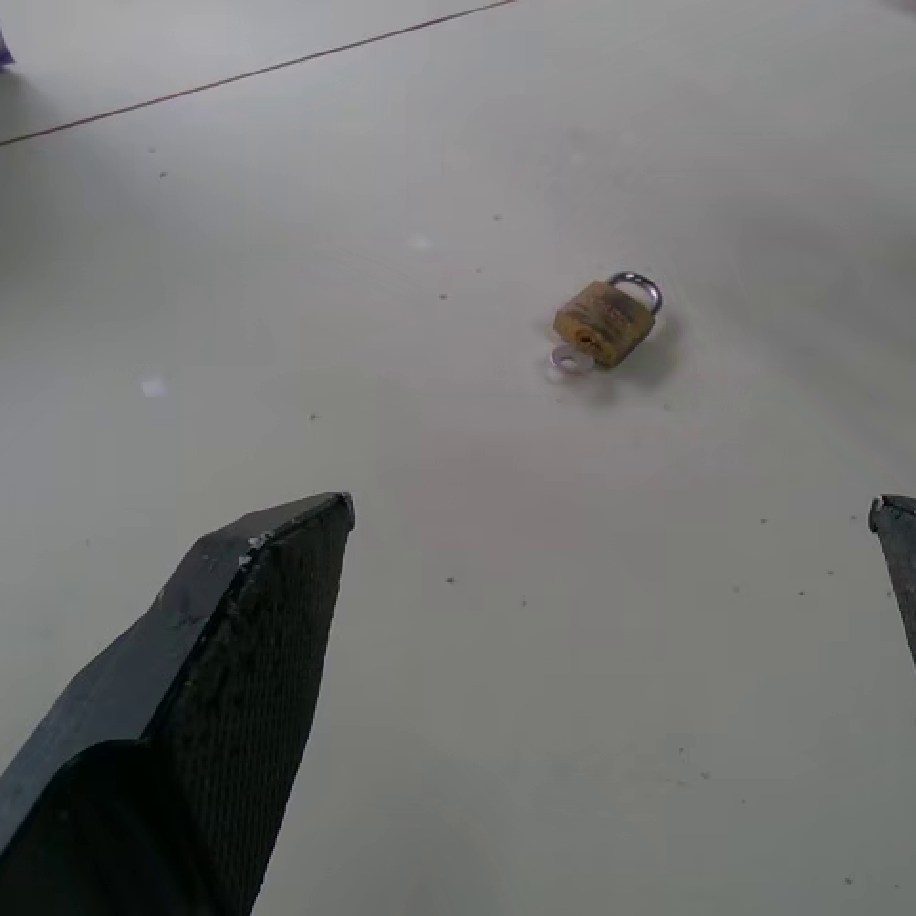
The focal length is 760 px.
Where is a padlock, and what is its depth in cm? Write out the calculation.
Location: (602, 325)
Edges: (576, 296), (630, 350)
Size in pixels = sqrt((630 - 576)^2 + (350 - 296)^2) = 76 px
Physical size: about 2.4 cm
Distance = focal length * physical size / size in pixels = 760 * 2.4 / 76 = 24.0 cm
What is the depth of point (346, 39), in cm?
31.2
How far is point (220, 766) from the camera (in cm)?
6.3
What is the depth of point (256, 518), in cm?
8.4
